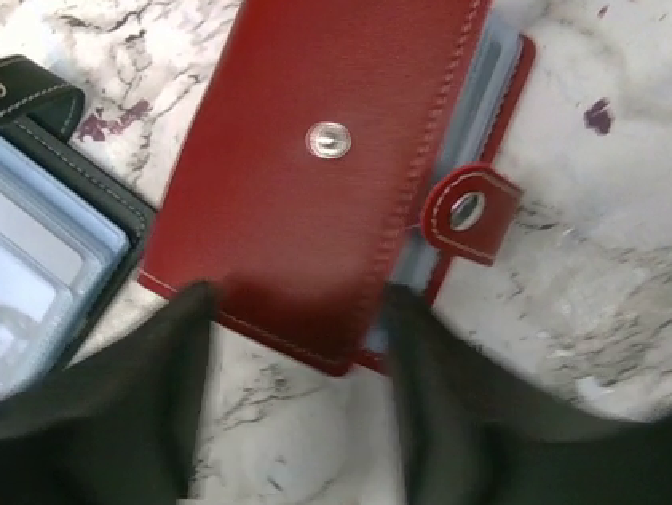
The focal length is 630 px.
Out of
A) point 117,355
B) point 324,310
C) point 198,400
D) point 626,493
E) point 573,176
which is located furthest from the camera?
point 573,176

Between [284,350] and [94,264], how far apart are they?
6.6 centimetres

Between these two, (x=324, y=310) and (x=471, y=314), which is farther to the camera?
(x=471, y=314)

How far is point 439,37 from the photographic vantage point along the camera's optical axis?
5.66 inches

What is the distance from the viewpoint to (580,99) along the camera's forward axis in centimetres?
17.6

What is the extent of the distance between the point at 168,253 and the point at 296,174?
0.040m

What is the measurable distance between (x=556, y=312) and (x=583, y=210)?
0.030 metres

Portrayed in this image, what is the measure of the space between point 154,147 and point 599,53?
5.30 inches

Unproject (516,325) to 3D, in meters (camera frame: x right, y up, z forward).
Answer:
(0.052, -0.021, 0.181)

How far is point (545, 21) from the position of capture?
177 millimetres

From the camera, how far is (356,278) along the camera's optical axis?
0.490 feet

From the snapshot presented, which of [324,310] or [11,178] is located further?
[11,178]

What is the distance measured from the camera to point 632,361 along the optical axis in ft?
0.583

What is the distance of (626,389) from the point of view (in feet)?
0.584

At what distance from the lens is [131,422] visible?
87 millimetres

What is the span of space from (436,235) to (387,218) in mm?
13

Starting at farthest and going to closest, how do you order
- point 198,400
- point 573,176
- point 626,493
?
point 573,176
point 198,400
point 626,493

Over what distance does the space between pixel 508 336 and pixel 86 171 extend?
135 mm

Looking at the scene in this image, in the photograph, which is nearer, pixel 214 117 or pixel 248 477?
pixel 214 117

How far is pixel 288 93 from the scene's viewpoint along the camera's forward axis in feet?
0.504

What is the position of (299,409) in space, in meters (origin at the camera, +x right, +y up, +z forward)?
(-0.011, -0.047, 0.189)

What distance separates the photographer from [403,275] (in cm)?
16.2

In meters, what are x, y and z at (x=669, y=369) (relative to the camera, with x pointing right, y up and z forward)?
(0.093, -0.033, 0.176)
